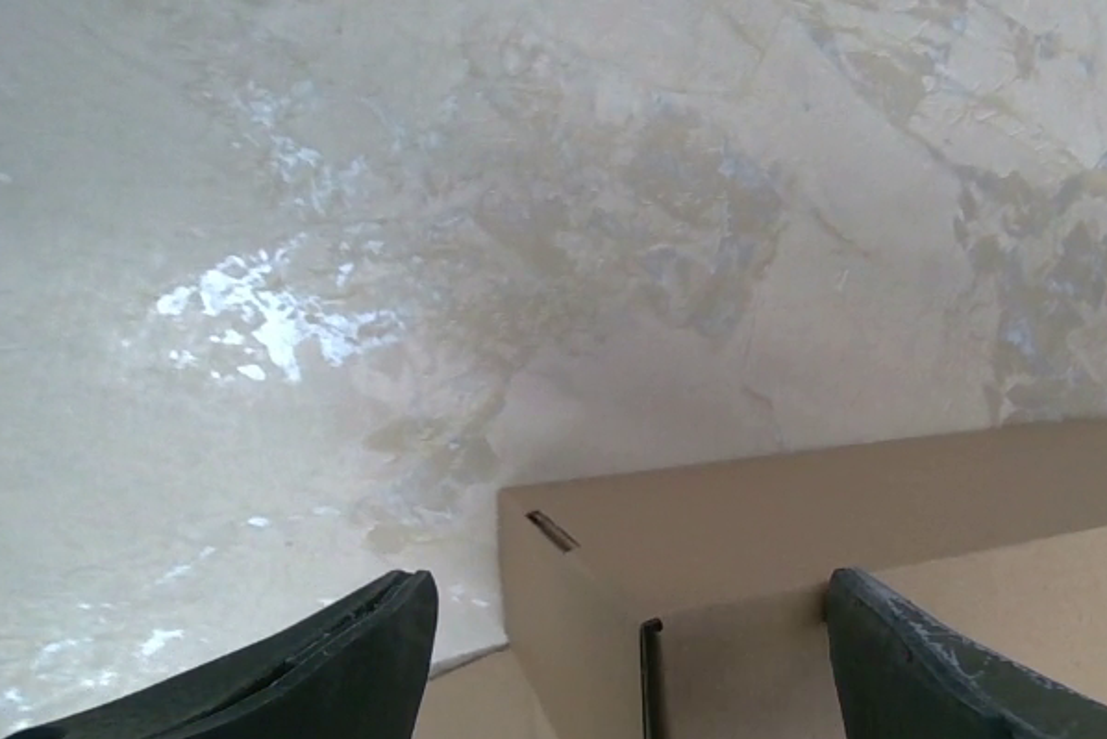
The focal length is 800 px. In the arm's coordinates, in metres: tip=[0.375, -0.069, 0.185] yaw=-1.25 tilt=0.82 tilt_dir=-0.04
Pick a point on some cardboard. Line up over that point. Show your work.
Cardboard: pixel (1024, 523)
Going straight down, the gripper lands at: (627, 586)
Error right in the image: about 0.099 m
Error up in the image: about 0.006 m
Image right, in the arm's axes = (cos(yaw), sin(yaw)) = (cos(-1.25), sin(-1.25)) = (0.315, -0.949)
Image up, in the arm's axes = (-sin(yaw), cos(yaw)) = (0.949, 0.315)
Move = error right * image right + error up * image up = 0.099 * (0.315, -0.949) + 0.006 * (0.949, 0.315) = (0.037, -0.092) m
Target = tip + move = (0.375, -0.069) + (0.037, -0.092) = (0.412, -0.161) m
Distance to move = sqrt(0.037^2 + (-0.092)^2) = 0.099 m
Lined up already (within 0.02 m)? 0.099 >= 0.02, so no
